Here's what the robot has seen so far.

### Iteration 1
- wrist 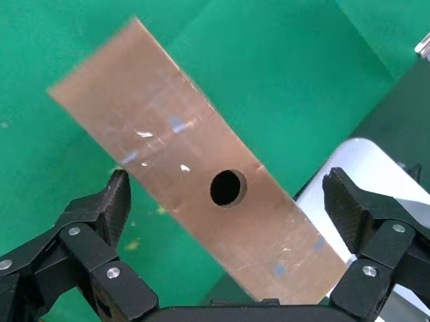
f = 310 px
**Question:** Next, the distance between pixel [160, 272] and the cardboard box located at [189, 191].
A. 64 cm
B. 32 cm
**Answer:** B. 32 cm

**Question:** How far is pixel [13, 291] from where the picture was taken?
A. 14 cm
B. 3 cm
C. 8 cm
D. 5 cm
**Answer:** C. 8 cm

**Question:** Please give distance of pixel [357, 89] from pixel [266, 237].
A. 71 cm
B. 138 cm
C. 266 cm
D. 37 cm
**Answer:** D. 37 cm


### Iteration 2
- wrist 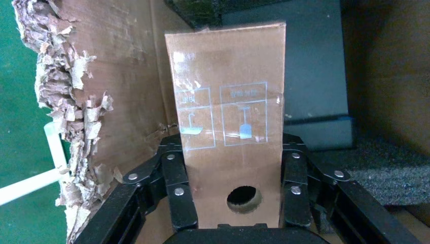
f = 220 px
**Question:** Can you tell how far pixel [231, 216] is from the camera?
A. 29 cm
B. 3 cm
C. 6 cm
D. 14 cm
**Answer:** D. 14 cm

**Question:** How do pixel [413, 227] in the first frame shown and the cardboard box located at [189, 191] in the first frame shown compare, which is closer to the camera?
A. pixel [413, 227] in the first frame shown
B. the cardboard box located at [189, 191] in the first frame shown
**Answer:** A. pixel [413, 227] in the first frame shown

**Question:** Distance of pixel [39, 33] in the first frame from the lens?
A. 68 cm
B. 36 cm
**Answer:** B. 36 cm

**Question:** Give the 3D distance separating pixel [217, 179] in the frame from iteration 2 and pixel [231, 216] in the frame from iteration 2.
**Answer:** 3 cm

